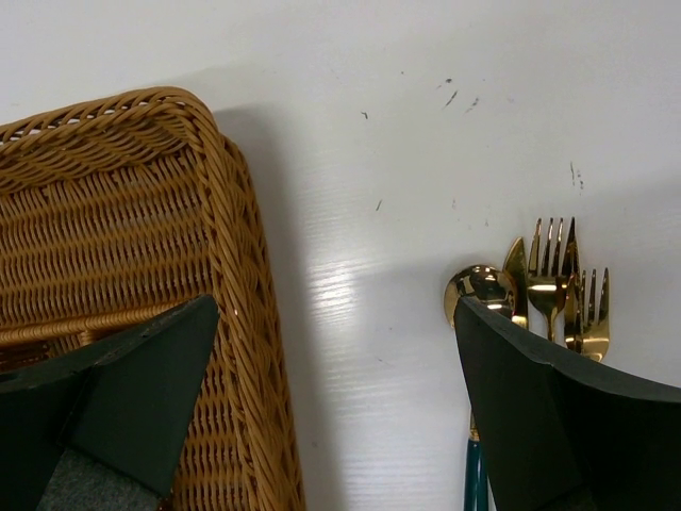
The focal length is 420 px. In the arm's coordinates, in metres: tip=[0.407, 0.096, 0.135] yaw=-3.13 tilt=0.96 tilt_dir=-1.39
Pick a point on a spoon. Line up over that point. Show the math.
Spoon: pixel (481, 281)
Where the gripper would land: (386, 295)
Offset right in the image ~ 0.056 m
Offset up in the image ~ 0.008 m
Image right, in the arm's axes = (cos(yaw), sin(yaw)) = (cos(-3.13), sin(-3.13)) = (-1.000, -0.012)
Image up, in the arm's axes = (-sin(yaw), cos(yaw)) = (0.012, -1.000)
Move = offset right * image right + offset up * image up = 0.056 * (-1.000, -0.012) + 0.008 * (0.012, -1.000) = (-0.056, -0.009) m
Target = tip + move = (0.407, 0.096) + (-0.056, -0.009) = (0.351, 0.087) m
Length of the move = sqrt((-0.056)**2 + (-0.009)**2) = 0.057 m
Lined up before the move (within 0.02 m)? 0.057 >= 0.02, so no
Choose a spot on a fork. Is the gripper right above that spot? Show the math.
Fork: pixel (547, 281)
Where the gripper would land: (386, 295)
Offset right in the image ~ 0.094 m
Offset up in the image ~ 0.009 m
Image right, in the arm's axes = (cos(yaw), sin(yaw)) = (cos(-3.13), sin(-3.13)) = (-1.000, -0.012)
Image up, in the arm's axes = (-sin(yaw), cos(yaw)) = (0.012, -1.000)
Move = offset right * image right + offset up * image up = 0.094 * (-1.000, -0.012) + 0.009 * (0.012, -1.000) = (-0.094, -0.010) m
Target = tip + move = (0.407, 0.096) + (-0.094, -0.010) = (0.313, 0.086) m
Length of the move = sqrt((-0.094)**2 + (-0.010)**2) = 0.095 m
Lined up (within 0.02 m)? 0.095 >= 0.02, so no
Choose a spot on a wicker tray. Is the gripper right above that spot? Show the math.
Wicker tray: pixel (131, 217)
Where the gripper would land: (386, 295)
Offset right in the image ~ -0.182 m
Offset up in the image ~ 0.053 m
Image right, in the arm's axes = (cos(yaw), sin(yaw)) = (cos(-3.13), sin(-3.13)) = (-1.000, -0.012)
Image up, in the arm's axes = (-sin(yaw), cos(yaw)) = (0.012, -1.000)
Move = offset right * image right + offset up * image up = -0.182 * (-1.000, -0.012) + 0.053 * (0.012, -1.000) = (0.183, -0.051) m
Target = tip + move = (0.407, 0.096) + (0.183, -0.051) = (0.590, 0.045) m
Length of the move = sqrt(0.183**2 + (-0.051)**2) = 0.190 m
Lined up (within 0.02 m)? 0.190 >= 0.02, so no
